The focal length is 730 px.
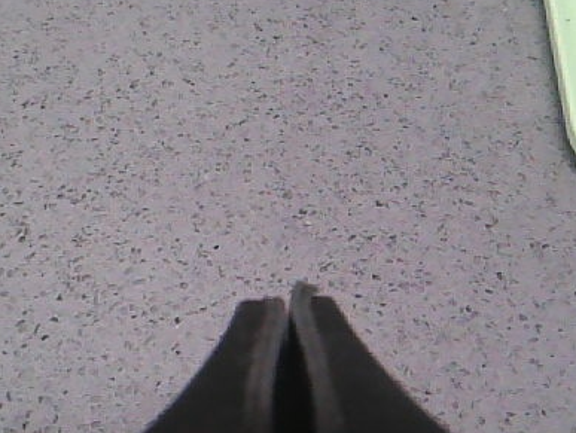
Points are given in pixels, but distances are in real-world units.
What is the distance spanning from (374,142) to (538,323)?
9.8 centimetres

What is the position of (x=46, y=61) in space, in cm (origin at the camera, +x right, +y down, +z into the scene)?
(-10.4, -6.7, 31.3)

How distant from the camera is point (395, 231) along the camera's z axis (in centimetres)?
28.5

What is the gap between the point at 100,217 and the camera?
0.892 feet

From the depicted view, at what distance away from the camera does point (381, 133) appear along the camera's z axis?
314 mm

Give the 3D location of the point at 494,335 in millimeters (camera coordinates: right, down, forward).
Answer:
(74, 43, 266)

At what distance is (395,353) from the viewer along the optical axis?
0.257m

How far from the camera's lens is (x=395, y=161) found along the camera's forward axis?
0.306m

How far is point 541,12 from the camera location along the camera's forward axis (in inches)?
14.80

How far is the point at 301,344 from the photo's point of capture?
10.3cm

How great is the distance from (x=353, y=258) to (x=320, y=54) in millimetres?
110

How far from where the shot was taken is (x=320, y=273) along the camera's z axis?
0.271 m

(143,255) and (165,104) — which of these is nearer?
(143,255)

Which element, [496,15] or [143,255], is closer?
[143,255]

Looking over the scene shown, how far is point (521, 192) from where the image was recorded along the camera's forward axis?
0.305m

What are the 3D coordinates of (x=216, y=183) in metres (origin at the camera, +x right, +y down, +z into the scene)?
(-0.028, -0.013, 0.287)

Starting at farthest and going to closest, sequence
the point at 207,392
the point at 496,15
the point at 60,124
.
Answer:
1. the point at 496,15
2. the point at 60,124
3. the point at 207,392

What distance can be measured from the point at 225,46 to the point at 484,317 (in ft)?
0.541

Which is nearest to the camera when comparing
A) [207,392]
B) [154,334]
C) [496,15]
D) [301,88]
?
[207,392]

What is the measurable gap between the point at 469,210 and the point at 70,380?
164mm

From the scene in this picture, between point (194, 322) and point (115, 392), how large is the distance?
34 millimetres

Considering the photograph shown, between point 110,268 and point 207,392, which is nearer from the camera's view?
point 207,392

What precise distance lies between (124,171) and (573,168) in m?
0.190
